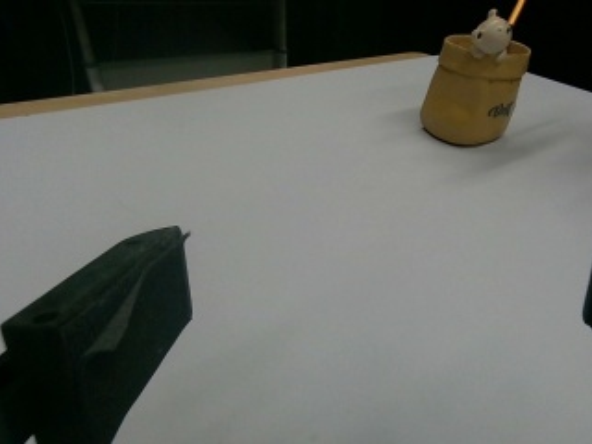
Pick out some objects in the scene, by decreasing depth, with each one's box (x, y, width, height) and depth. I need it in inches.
- yellow pen holder: [420, 35, 111, 111], 13.0 in
- white animal figurine: [472, 9, 40, 52], 11.6 in

